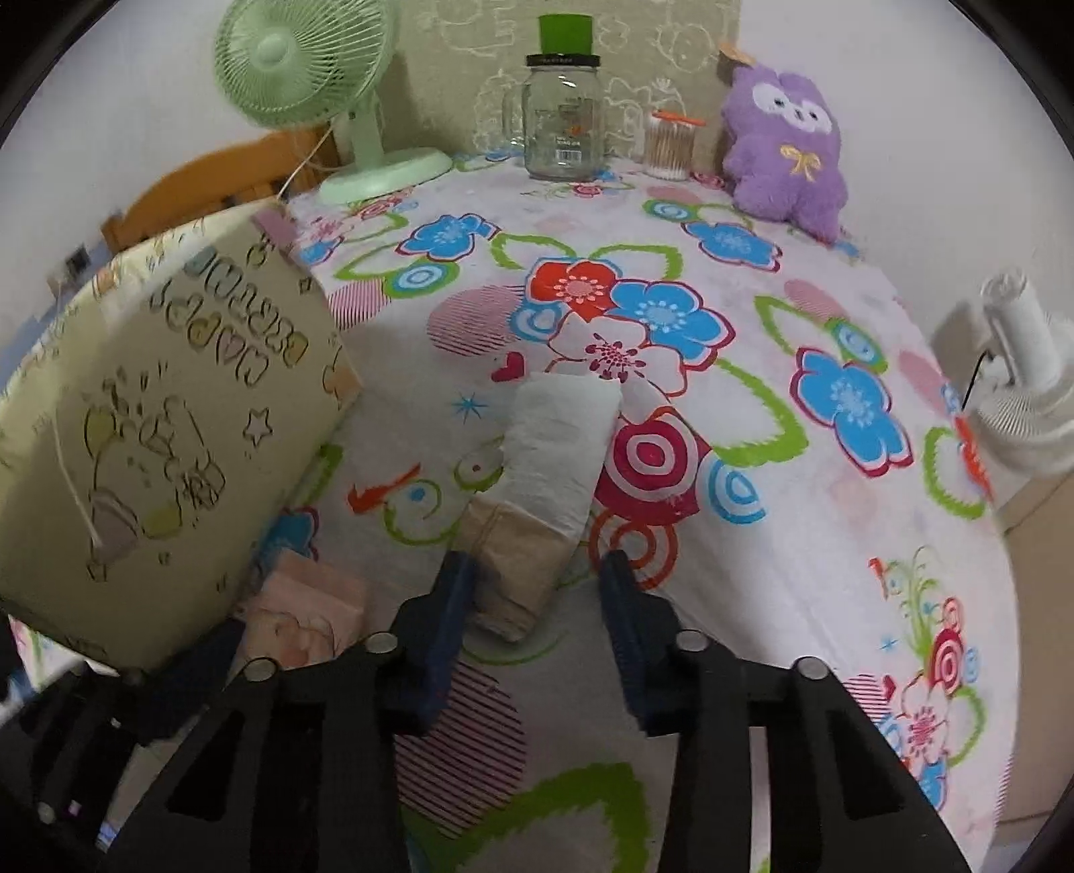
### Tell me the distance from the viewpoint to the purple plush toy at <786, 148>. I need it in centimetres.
25.2 cm

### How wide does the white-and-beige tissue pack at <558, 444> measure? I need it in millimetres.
31 mm

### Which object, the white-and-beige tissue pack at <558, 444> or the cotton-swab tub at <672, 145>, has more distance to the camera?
the cotton-swab tub

